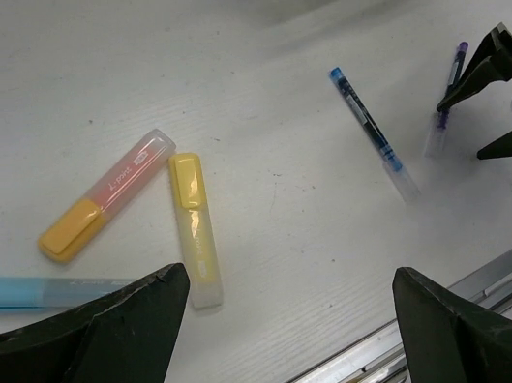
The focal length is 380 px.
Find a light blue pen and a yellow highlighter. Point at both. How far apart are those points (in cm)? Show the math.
Light blue pen: pixel (58, 291), depth ≈ 24.8 cm
Yellow highlighter: pixel (194, 228), depth ≈ 28.3 cm
Gap in the image plane ≈ 9.0 cm
Depth gap = 28.3 − 24.8 = 3.5 cm
Straight-line distance = √(gap in the image plane² + depth gap²) = √(9.0² + 3.5²) = 9.7 cm
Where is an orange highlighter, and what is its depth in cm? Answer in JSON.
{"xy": [106, 194], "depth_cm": 26.9}
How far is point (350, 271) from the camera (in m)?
0.33
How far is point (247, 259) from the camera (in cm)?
30.3
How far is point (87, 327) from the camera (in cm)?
8.5
